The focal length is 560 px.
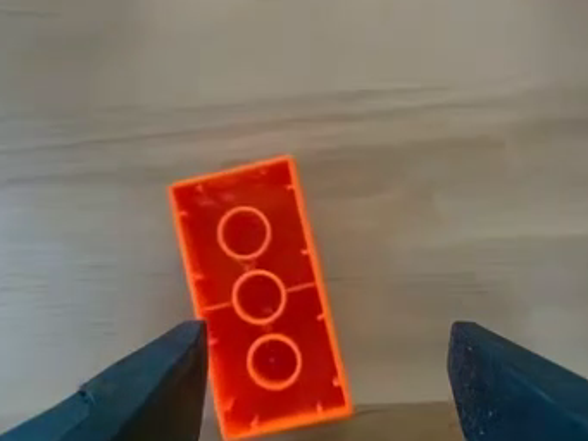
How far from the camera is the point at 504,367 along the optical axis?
3.36 inches

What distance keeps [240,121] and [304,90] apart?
0.020 metres

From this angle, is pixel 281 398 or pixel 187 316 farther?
pixel 187 316

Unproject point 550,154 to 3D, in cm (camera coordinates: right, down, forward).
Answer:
(7.2, -1.9, 15.9)

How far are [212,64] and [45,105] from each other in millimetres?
51

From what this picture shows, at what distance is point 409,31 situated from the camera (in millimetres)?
164

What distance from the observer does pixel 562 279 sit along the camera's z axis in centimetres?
15.5

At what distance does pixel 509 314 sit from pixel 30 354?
0.136 m

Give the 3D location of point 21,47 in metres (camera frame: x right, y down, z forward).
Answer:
(-0.081, -0.051, 0.167)

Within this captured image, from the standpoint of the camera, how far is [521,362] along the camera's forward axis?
8.7cm

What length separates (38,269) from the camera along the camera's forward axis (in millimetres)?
160

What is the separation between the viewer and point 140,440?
0.066m

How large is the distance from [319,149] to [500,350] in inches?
3.35

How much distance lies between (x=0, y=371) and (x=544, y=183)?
0.538ft

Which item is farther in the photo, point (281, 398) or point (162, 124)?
point (162, 124)

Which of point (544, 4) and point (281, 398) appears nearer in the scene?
point (281, 398)

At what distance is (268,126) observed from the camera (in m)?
0.162

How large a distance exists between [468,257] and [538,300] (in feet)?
0.075

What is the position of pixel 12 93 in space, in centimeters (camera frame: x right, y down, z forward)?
(-8.3, -3.7, 16.5)

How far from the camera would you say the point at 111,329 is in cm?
15.7

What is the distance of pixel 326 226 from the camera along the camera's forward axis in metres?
0.159
